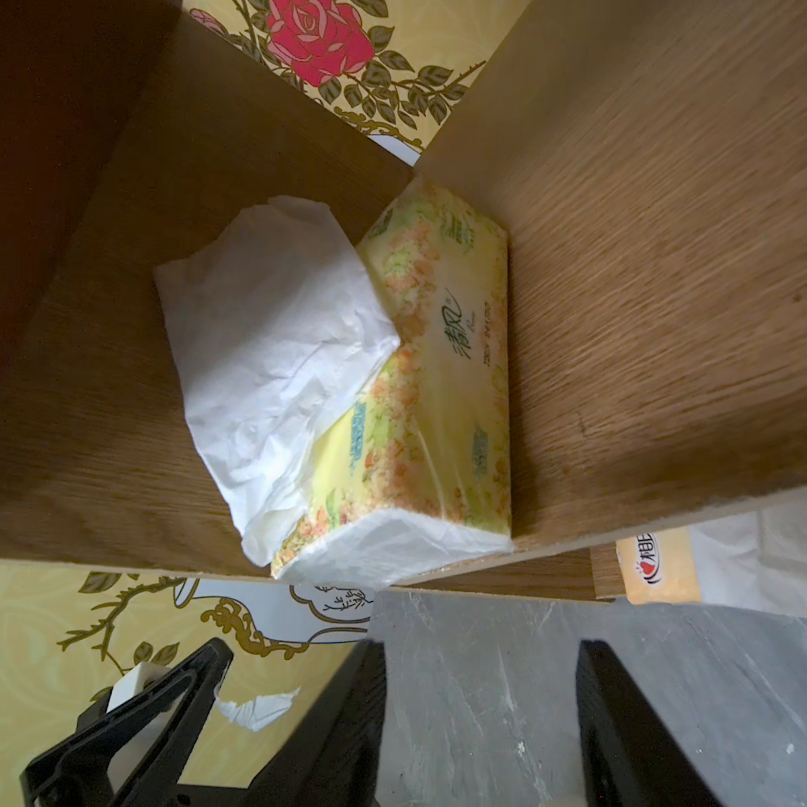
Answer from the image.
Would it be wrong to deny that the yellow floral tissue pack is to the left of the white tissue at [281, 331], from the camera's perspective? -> No
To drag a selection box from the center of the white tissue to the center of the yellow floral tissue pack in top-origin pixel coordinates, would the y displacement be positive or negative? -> Positive
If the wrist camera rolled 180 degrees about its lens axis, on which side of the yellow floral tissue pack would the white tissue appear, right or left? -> Right
